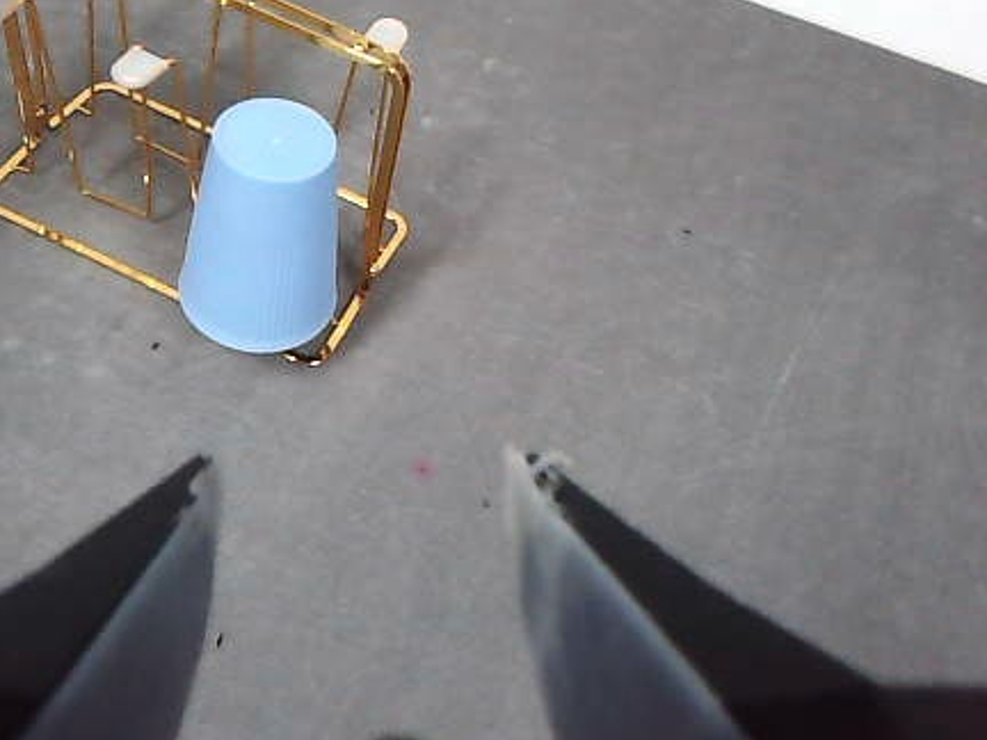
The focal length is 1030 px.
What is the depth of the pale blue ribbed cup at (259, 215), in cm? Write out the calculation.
Real size ≈ 12.5 cm
Endpoints: (254, 352), (265, 99)
Size in the image = √((265 - 254)² + (352 - 99)²) = 253 px
Distance = focal length × real size / size in the image = 1030 × 12.5 / 253 = 50.9 cm
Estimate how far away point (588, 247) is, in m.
0.65
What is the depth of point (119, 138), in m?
0.64
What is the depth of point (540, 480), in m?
0.12
